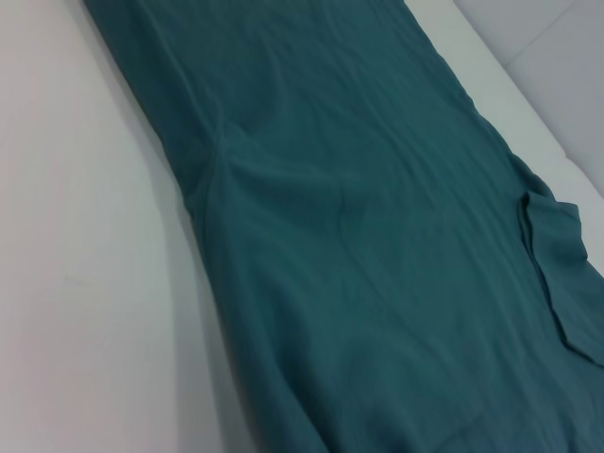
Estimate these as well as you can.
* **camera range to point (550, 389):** 0.38 m
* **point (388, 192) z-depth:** 0.40 m
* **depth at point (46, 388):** 0.18 m
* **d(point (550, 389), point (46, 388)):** 0.32 m
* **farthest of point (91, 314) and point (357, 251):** point (357, 251)
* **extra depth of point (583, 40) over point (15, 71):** 0.64 m
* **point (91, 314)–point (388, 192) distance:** 0.25 m
